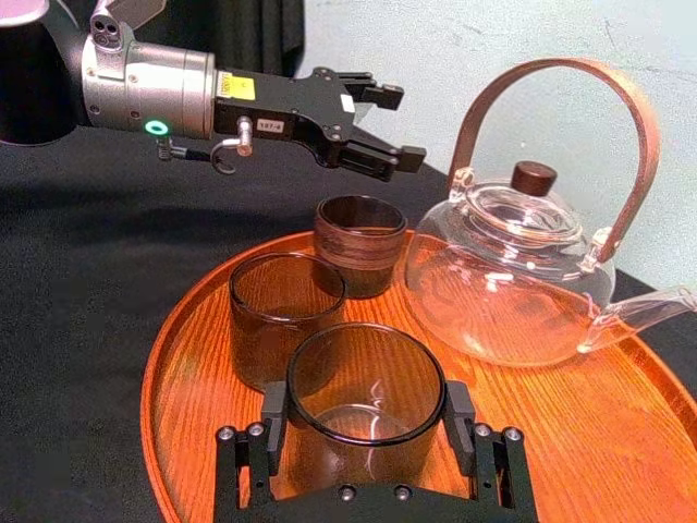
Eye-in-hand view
Input: Need depth of the point at (532, 306) from the camera. [cm]
Output: 26.8
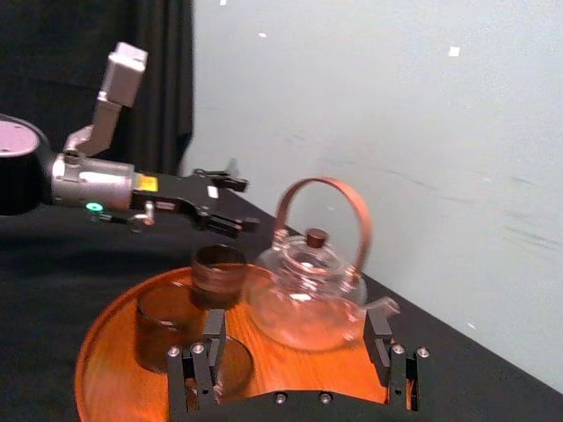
Input: Need depth of the point at (486, 42) from the camera. [cm]
Output: 43.3
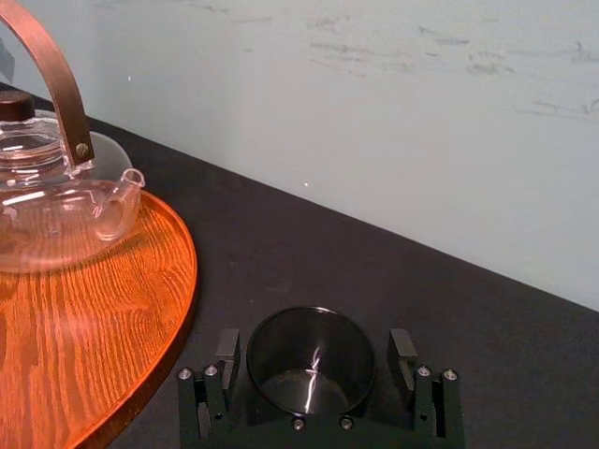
Input: Need depth of the point at (55, 282) from the camera. [cm]
Output: 28.4
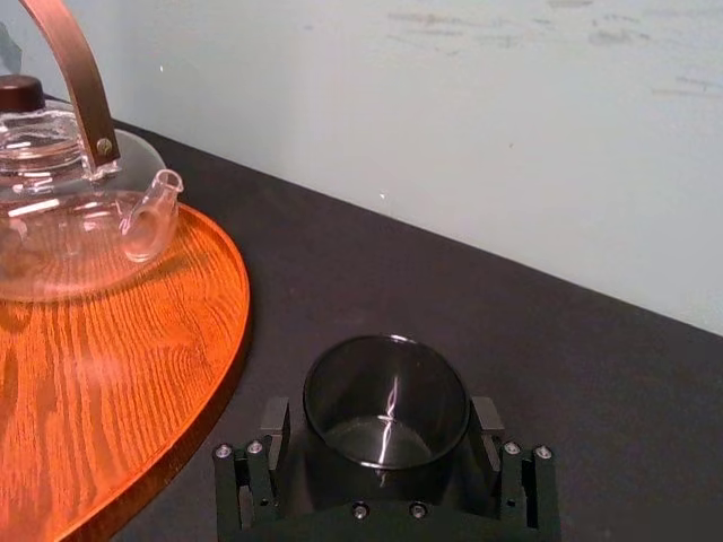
Input: Need depth of the point at (560, 478) from the camera. [cm]
Output: 21.4
